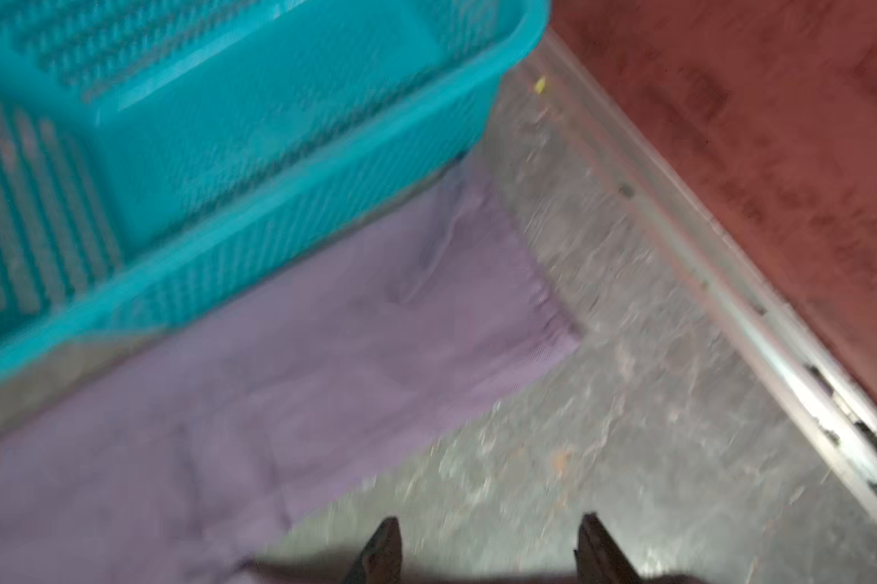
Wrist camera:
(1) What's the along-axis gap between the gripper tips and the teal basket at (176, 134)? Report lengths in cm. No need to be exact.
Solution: around 29 cm
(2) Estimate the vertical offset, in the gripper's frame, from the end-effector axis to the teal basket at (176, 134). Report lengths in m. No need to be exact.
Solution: 0.08 m up
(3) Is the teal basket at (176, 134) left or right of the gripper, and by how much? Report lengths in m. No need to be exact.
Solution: 0.25 m to the left
